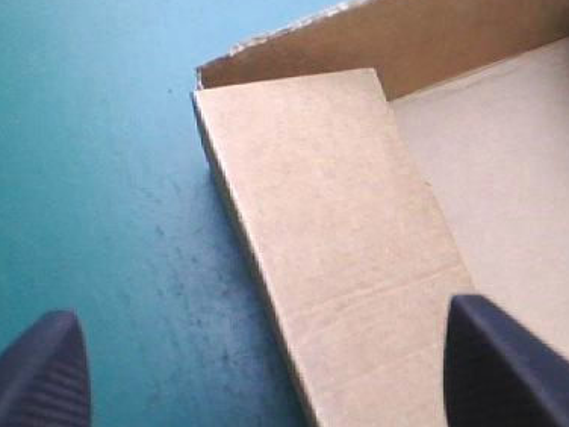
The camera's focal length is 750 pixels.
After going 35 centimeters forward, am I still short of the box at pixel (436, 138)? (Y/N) N.
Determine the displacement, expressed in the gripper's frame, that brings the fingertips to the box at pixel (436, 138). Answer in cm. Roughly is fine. 10 centimeters right; 6 centimeters down; 27 centimeters forward.
